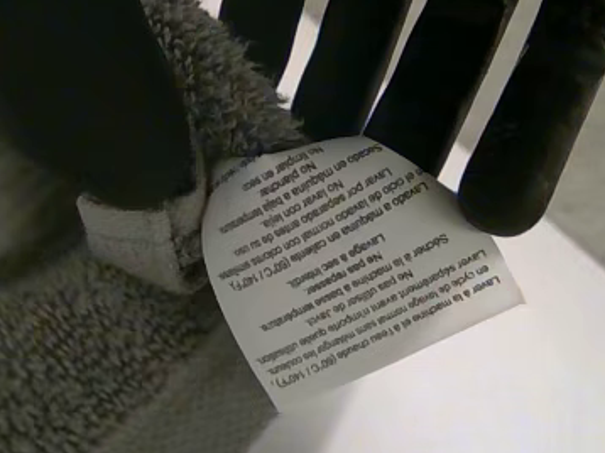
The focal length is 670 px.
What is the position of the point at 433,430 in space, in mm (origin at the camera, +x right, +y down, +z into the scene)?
(52, 82, 268)

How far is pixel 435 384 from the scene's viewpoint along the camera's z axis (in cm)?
29.4

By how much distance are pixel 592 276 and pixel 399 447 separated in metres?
0.37

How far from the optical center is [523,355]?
1.197 ft

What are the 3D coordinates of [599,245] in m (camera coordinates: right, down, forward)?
(0.261, 0.017, 0.587)

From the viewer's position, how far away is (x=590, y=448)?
0.34m

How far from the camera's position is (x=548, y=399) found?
346 mm

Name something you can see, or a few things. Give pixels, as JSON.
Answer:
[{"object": "white care label", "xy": [357, 259]}]

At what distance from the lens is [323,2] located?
60.0 cm

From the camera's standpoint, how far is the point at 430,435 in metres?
0.27

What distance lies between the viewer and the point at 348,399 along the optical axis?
251 mm

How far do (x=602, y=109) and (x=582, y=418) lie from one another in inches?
11.60

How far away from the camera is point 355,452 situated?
0.766 feet
